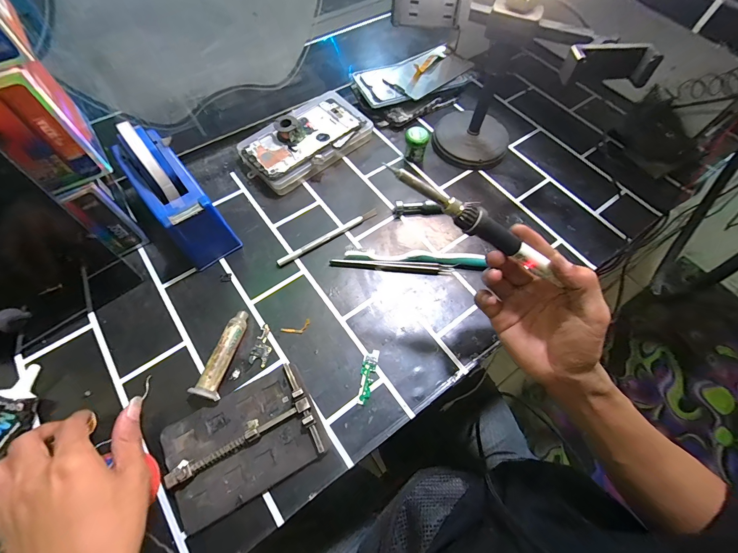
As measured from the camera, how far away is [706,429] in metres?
1.026

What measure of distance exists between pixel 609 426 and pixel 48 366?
52.7 cm

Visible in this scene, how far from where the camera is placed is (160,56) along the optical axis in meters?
0.361

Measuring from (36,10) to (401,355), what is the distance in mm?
450

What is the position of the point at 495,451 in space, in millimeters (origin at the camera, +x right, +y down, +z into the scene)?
(192, 266, 497)

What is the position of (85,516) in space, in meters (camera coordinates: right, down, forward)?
(-0.180, 0.152, 0.208)

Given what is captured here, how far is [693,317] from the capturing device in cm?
122.0

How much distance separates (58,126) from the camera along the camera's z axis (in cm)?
26.8

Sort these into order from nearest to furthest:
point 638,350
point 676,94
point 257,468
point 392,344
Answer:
point 257,468 → point 392,344 → point 676,94 → point 638,350

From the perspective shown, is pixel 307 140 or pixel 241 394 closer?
pixel 241 394

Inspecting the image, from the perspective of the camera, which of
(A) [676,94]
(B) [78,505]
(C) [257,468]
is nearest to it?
(B) [78,505]

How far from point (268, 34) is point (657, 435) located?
23.39 inches

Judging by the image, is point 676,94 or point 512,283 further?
point 676,94

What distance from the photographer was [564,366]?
0.900ft

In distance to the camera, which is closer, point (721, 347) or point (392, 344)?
point (392, 344)

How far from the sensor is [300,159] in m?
0.421

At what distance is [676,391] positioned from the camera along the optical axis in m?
1.089

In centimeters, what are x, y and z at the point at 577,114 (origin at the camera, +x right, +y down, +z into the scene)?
(32.8, -25.6, 51.8)

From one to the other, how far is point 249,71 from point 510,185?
37.1 centimetres

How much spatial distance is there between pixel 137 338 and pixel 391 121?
0.429m

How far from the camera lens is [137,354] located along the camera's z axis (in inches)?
13.18

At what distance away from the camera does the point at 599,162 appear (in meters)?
0.470

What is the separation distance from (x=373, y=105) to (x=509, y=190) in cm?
22.8
